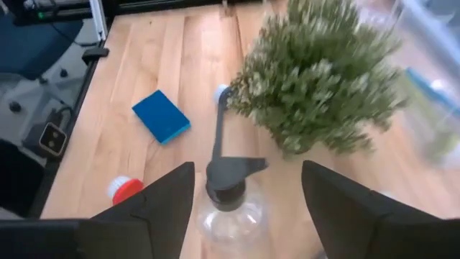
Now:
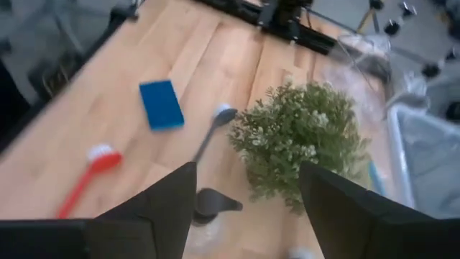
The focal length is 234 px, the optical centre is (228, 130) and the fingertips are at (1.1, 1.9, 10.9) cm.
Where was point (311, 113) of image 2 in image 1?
[304, 28]
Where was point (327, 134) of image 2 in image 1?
[335, 42]
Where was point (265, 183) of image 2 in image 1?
[293, 133]
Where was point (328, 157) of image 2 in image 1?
[348, 65]
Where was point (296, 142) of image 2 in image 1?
[303, 68]
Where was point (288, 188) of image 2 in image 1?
[321, 127]
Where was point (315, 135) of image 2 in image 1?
[322, 49]
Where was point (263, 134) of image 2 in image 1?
[262, 80]
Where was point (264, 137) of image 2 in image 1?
[265, 82]
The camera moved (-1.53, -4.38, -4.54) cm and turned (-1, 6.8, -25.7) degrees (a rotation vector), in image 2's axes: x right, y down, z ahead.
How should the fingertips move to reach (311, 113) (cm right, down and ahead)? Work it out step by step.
In image 1: (304, 28)
Lens distortion: small
With the camera's turn undone = (304, 28) rotated by (1, -6.8, 25.7) degrees = (311, 63)
Disparity in y = 63 − 113 = -50 px
Pixels from centre = 63 − 130 = -67 px
Depth = (focal length × move down − pixels from centre × move ahead) / disparity = (234 × (-4.38) − (-67) × (-4.54)) / (-50) = (-1024.92 − 304.18) / (-50) = -1329.1 / (-50) = 26.6 cm
Right of the camera ≈ 9.6 cm
Down from the camera ≈ -2.0 cm
Offset = (right, down, depth) − fingertips = (9.6, -2.0, 26.6) − (1.1, 1.9, 10.9) = (8.5, -3.9, 15.7) cm
Between the fingers? no
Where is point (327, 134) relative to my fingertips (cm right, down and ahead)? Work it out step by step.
In image 1: (335, 42)
Lens distortion: small
With the camera's turn undone = (335, 42) rotated by (1, -6.8, 25.7) degrees = (331, 89)
Disparity in y = 89 − 134 = -45 px
Pixels from centre = 89 − 130 = -41 px
Depth = (focal length × move down − pixels from centre × move ahead) / disparity = (234 × (-4.38) − (-41) × (-4.54)) / (-45) = (-1024.92 − 186.14) / (-45) = -1211.06 / (-45) = 26.9 cm
Right of the camera = (x − centre x) × depth / focal length = (327 − 228) × 26.9 / 234 = 11.4 cm
Down from the camera = (y − centre y) × depth / focal length = (134 − 130) × 26.9 / 234 = 0.5 cm
Offset = (right, down, depth) − fingertips = (11.4, 0.5, 26.9) − (1.1, 1.9, 10.9) = (10.3, -1.4, 16.0) cm
Between the fingers? no
